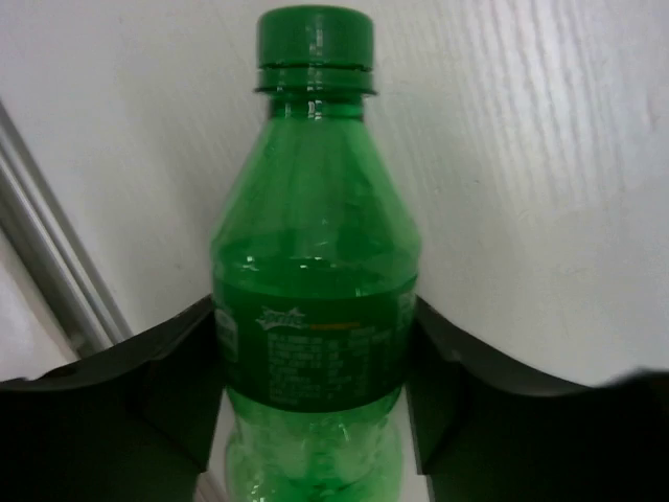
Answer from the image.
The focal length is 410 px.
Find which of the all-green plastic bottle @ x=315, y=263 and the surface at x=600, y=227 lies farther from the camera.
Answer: The surface at x=600, y=227
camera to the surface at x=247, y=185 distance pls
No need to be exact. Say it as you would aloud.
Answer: One hundred nine millimetres
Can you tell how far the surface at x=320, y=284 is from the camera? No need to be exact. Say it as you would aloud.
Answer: Ninety-seven millimetres
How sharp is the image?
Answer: It is somewhat soft and blurry, so the small print is hard to read.
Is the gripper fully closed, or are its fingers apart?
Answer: Fingers apart, around a bottle
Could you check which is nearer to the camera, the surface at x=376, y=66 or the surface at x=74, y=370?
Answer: The surface at x=74, y=370
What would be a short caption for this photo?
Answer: Green plastic bottle between black gripper fingers
